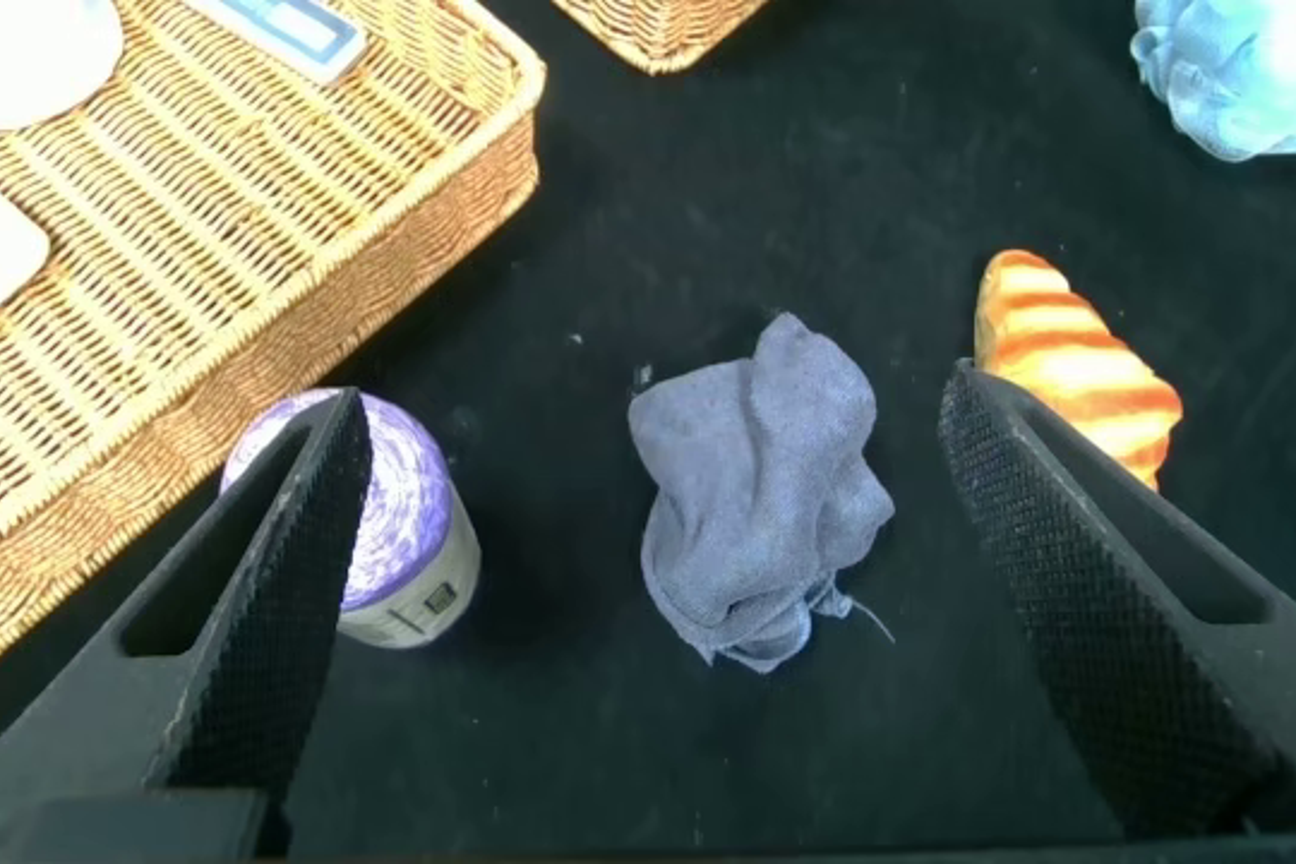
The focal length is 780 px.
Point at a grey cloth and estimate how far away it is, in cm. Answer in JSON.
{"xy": [764, 519], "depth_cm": 26.8}
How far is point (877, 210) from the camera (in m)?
0.392
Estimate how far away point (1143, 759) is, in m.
0.078
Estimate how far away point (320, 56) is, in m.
0.380
